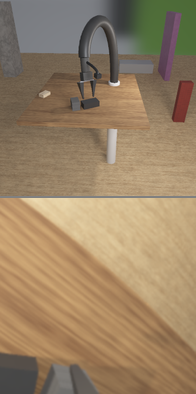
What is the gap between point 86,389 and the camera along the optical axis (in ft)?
0.428

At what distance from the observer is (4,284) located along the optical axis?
0.215m

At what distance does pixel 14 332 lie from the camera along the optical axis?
228 mm

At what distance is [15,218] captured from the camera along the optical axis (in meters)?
0.207

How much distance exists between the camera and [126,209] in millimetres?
1148

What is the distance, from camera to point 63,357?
25.6 cm

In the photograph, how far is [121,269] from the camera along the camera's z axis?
1188mm

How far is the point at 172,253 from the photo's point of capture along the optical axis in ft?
4.317
